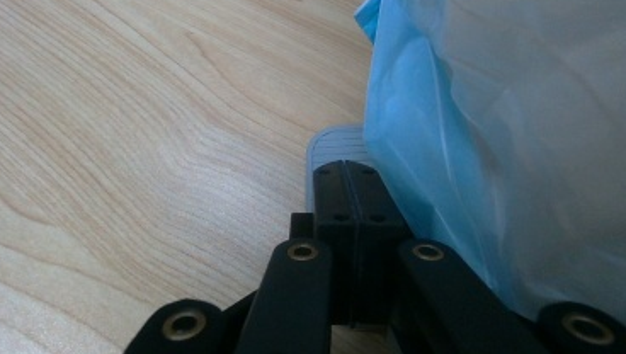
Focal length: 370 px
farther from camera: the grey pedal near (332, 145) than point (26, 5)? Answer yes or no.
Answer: no
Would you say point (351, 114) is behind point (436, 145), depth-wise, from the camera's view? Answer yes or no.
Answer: yes
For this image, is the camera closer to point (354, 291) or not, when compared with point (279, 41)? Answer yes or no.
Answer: yes
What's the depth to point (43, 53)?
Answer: 6.0 in
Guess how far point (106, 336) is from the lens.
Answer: 3.9 in
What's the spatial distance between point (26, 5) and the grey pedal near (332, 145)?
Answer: 6.1 in
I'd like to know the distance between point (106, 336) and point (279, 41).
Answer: 5.3 in
